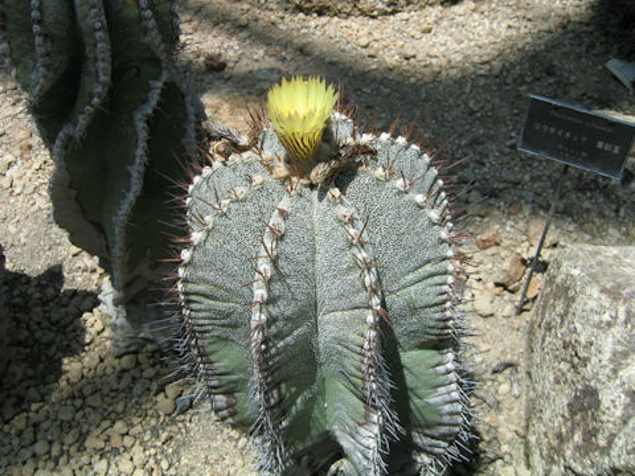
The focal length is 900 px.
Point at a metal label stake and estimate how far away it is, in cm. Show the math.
Location: (543, 238)
Edge pixels: (517, 314), (566, 165)
Span in the image = √((566 − 517)² + (314 − 165)²) = 157 px
True span ≈ 16.0 cm
Depth = focal length × true span ÷ span in the image = 900 × 16.0 ÷ 157 = 91.7 cm
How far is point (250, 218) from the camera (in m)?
0.713
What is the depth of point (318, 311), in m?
0.717
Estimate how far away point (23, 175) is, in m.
1.049
